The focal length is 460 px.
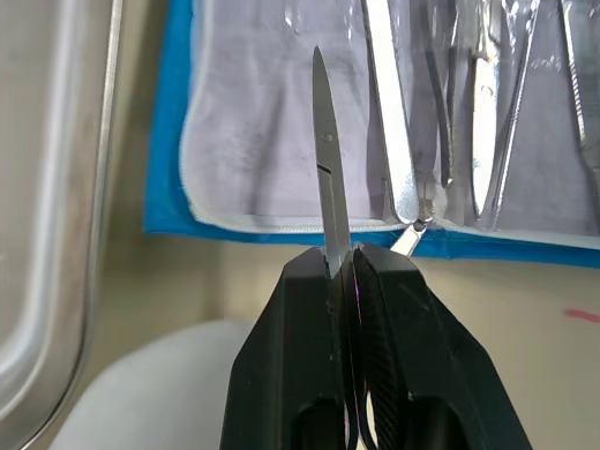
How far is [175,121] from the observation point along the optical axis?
5.79 inches

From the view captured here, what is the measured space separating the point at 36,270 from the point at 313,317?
0.12m

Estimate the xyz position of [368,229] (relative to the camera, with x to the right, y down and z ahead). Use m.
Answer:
(0.023, 0.001, 0.150)

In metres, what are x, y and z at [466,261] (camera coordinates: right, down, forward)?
(0.057, 0.012, 0.157)

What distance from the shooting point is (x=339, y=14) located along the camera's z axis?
0.518ft

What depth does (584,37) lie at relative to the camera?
0.541ft

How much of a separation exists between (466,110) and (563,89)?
0.04 metres

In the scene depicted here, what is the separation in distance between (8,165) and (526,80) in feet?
0.60

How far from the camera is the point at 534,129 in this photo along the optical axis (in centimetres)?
16.0

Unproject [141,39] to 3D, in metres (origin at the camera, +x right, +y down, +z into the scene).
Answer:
(-0.056, -0.066, 0.158)

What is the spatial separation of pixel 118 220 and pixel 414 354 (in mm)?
118

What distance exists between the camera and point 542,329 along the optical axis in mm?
157

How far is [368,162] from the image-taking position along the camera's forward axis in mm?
153

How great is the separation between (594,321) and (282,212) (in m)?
0.12

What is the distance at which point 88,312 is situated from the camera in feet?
0.49

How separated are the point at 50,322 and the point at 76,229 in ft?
0.10

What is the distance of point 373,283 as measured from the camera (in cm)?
8.0

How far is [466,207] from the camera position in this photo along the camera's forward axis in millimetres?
156
